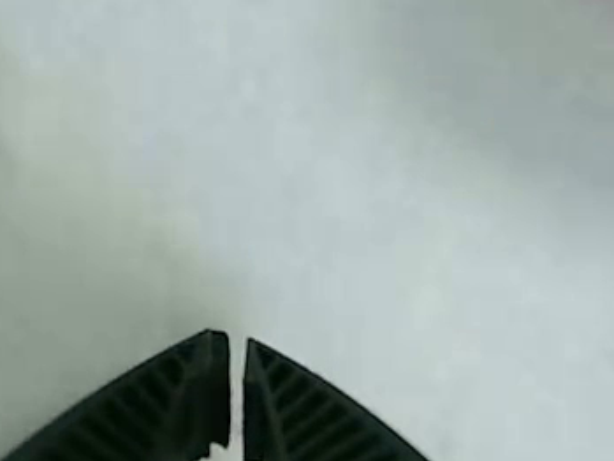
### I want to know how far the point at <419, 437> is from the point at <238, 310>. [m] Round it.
about 0.04 m

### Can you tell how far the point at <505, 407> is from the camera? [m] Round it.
about 0.14 m

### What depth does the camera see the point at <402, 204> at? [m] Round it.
about 0.14 m

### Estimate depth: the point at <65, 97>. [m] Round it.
about 0.14 m

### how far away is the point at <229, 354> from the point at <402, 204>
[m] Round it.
about 0.04 m

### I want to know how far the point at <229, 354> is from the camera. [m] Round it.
about 0.13 m

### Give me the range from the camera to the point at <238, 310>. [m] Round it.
about 0.14 m

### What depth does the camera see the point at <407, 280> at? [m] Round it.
about 0.14 m

